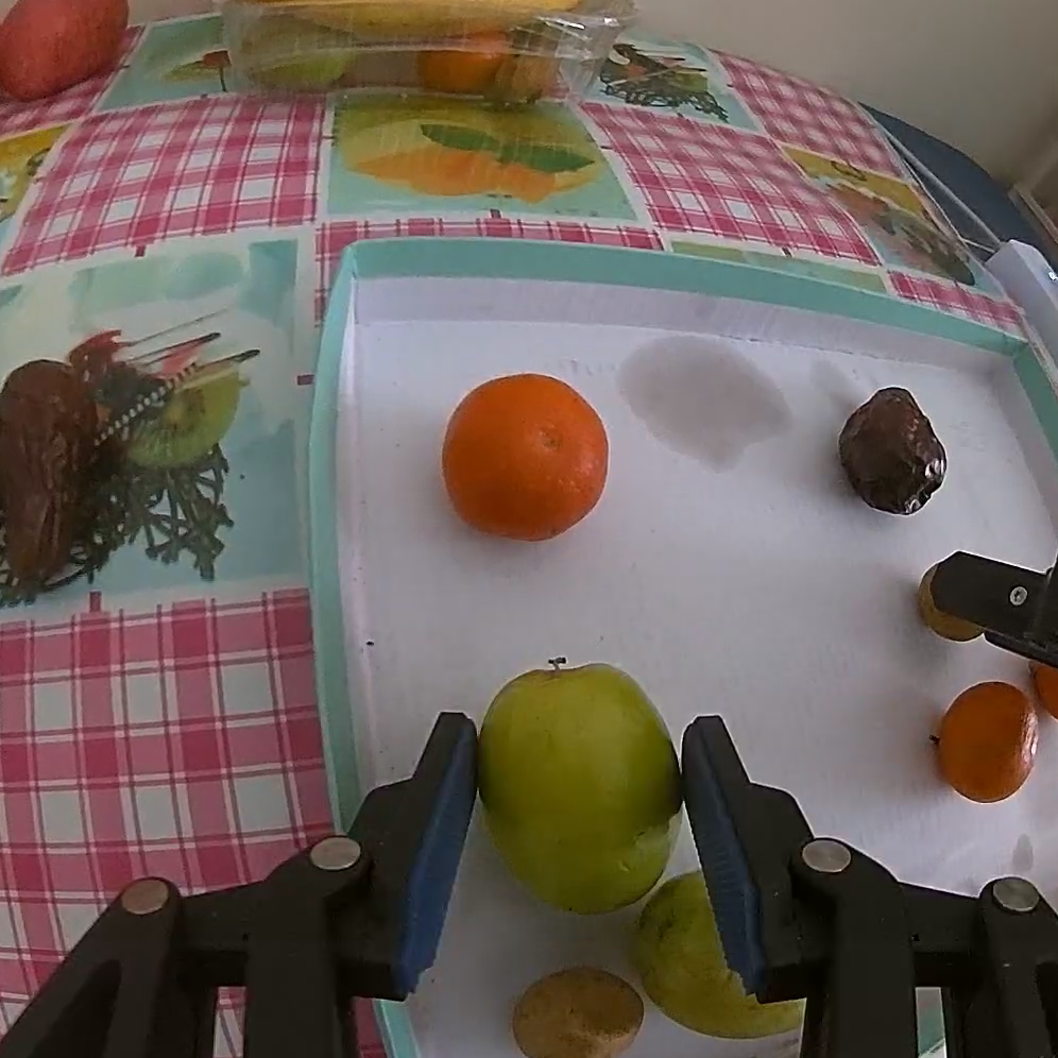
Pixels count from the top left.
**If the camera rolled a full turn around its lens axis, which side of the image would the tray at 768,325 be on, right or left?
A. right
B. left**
A

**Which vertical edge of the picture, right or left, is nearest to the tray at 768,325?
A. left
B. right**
B

